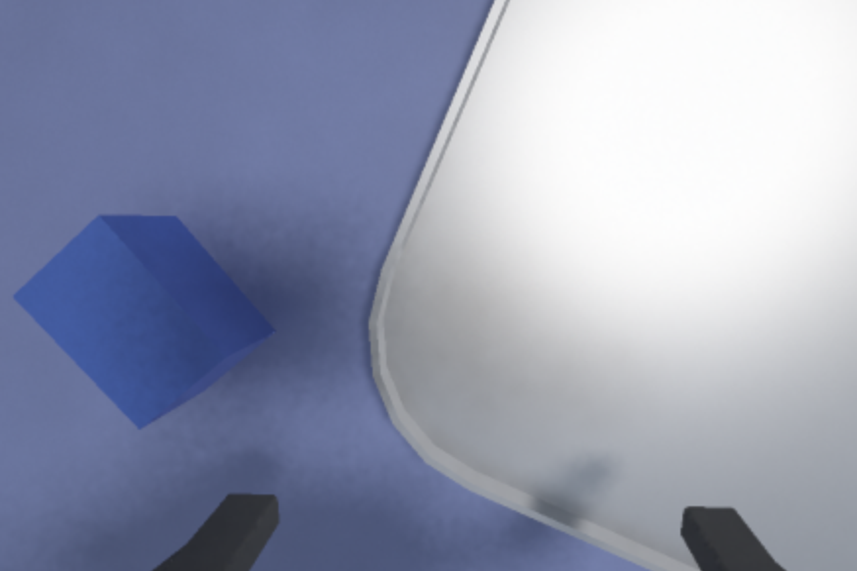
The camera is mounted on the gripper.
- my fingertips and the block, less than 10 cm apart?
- Yes
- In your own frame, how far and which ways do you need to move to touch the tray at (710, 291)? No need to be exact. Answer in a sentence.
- Your fingertips get to the tray if you move the hand 6 cm right, 4 cm up and 5 cm forward.
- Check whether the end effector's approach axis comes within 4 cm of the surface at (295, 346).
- No
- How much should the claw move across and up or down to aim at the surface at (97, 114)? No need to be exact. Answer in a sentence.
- Aiming the tool tip at the surface at (97, 114) without moving forward requires 10 cm left and 8 cm up.
